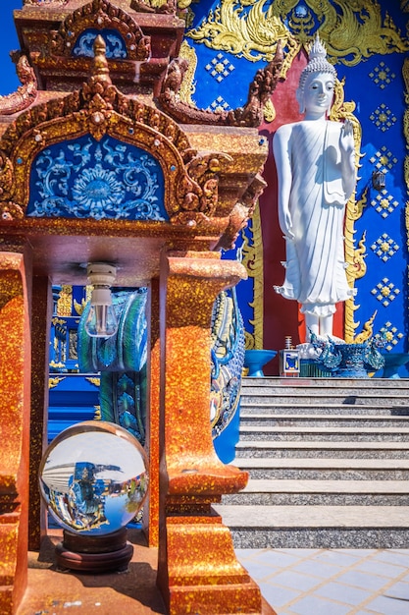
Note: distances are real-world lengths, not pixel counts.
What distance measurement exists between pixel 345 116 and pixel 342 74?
0.67m

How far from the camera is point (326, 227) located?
840cm

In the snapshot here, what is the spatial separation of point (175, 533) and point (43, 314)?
31.6 inches

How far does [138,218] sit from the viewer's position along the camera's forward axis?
1516mm

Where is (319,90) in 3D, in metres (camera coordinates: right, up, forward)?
(1.55, 2.92, 8.55)

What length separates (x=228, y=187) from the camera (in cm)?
160

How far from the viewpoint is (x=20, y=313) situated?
4.95 feet

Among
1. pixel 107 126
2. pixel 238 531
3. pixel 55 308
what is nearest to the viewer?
pixel 107 126

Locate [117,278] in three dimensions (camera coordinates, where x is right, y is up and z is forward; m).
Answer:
(-0.29, 0.10, 2.08)

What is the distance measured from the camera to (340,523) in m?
3.45

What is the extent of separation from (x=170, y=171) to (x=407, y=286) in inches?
322

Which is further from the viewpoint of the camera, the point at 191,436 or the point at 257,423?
the point at 257,423

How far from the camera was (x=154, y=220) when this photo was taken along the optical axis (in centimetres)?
152

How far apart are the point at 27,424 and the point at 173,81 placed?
0.98 m

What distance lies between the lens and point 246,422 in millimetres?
5258

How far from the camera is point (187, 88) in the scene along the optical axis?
889cm

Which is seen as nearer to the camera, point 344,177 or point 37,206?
point 37,206

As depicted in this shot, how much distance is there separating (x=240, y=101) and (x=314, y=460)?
607 cm

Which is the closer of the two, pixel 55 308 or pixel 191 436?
pixel 191 436

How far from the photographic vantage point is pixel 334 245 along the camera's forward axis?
841 centimetres

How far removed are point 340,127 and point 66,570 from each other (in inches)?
311

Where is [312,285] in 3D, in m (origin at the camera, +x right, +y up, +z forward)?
(1.41, 0.29, 8.23)

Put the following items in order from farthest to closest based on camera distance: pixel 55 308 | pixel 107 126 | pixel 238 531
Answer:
1. pixel 55 308
2. pixel 238 531
3. pixel 107 126
